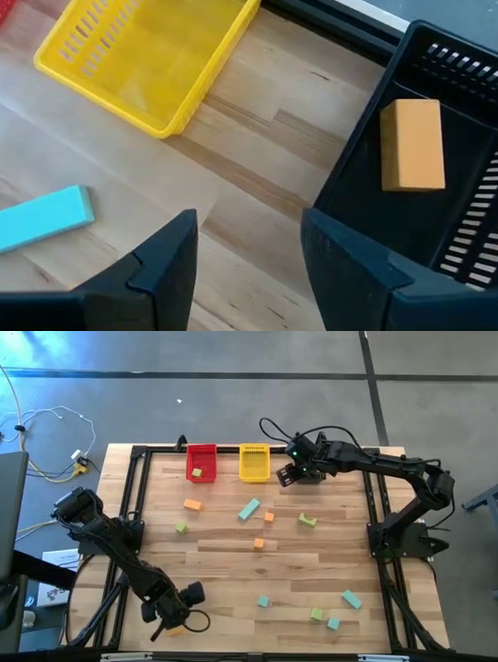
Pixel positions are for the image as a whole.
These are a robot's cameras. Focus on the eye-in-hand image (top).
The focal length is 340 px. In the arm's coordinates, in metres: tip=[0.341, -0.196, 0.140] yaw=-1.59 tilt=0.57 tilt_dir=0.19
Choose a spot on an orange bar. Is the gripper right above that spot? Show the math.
Orange bar: at (411, 145)
Spot straight below the gripper: (261, 229)
Offset right in the picture ≈ 0.100 m
Offset up in the picture ≈ 0.054 m
Picture right, in the arm's axes = (cos(yaw), sin(yaw)) = (cos(-1.59), sin(-1.59)) = (-0.019, -1.000)
Picture up, in the arm's axes = (-sin(yaw), cos(yaw)) = (1.000, -0.019)
Move = offset right × picture right + offset up × picture up = 0.100 × (-0.019, -1.000) + 0.054 × (1.000, -0.019) = (0.052, -0.101) m
Target = tip + move = (0.341, -0.196) + (0.052, -0.101) = (0.393, -0.297) m
Length of the move = √(0.052² + (-0.101)²) = 0.114 m
Lined up (within 0.02 m)? 0.114 ≥ 0.02, so no
